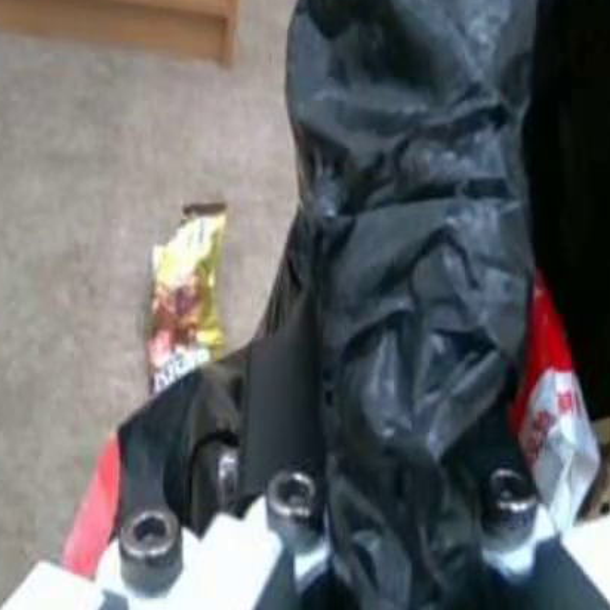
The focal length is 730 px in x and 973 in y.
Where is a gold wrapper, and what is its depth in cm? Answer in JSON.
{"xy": [188, 298], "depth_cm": 70.1}
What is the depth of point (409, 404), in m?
0.096
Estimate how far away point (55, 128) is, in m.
0.844
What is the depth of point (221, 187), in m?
0.837
